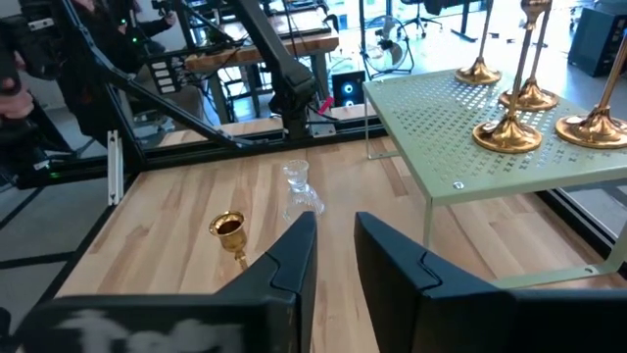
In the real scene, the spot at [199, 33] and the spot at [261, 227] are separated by 1.58 m, point to point.
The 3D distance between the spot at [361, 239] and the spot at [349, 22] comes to 3.83 m.
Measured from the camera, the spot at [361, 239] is 0.10 m away.
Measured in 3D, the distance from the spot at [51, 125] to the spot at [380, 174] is 3.06 m.
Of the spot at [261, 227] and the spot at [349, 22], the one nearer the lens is the spot at [261, 227].
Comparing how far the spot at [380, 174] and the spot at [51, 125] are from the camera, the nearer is the spot at [380, 174].
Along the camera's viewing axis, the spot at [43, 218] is 2.08 m out.
